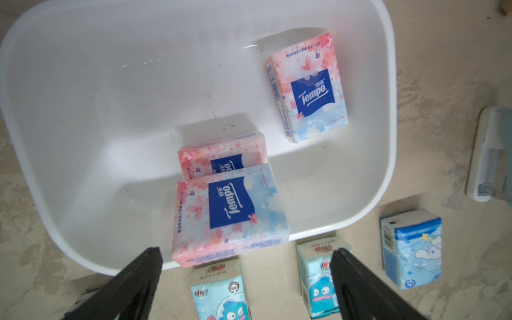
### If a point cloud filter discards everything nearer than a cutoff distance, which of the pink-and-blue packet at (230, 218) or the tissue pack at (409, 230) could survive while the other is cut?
The tissue pack

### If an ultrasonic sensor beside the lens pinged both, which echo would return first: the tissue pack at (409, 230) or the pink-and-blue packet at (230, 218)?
The pink-and-blue packet

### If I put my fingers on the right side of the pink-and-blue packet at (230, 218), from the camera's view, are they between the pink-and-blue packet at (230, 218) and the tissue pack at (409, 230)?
Yes

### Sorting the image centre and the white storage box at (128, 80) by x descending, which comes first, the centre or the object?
The centre

